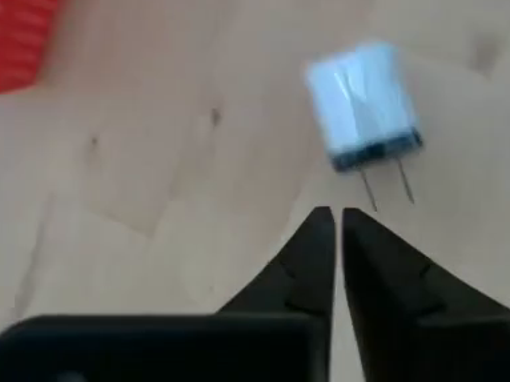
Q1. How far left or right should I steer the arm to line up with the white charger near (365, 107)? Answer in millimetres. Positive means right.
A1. 10

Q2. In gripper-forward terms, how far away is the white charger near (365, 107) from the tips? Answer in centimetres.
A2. 3

